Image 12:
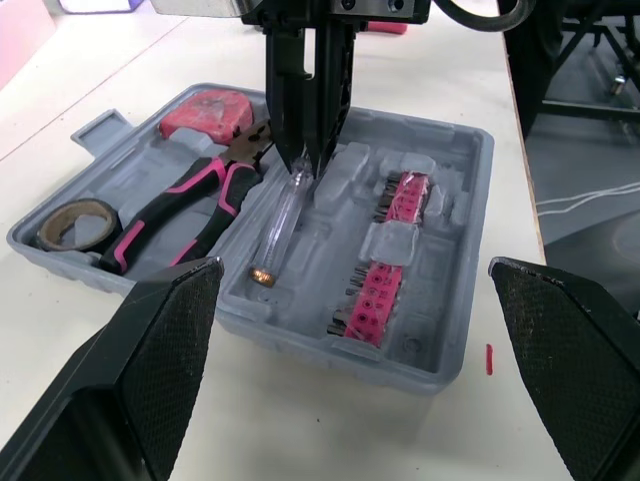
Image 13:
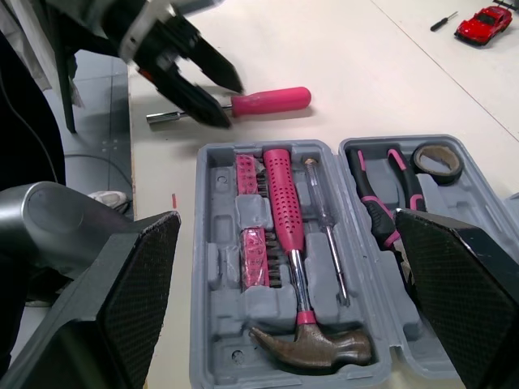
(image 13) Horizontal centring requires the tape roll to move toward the left.
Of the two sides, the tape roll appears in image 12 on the left.
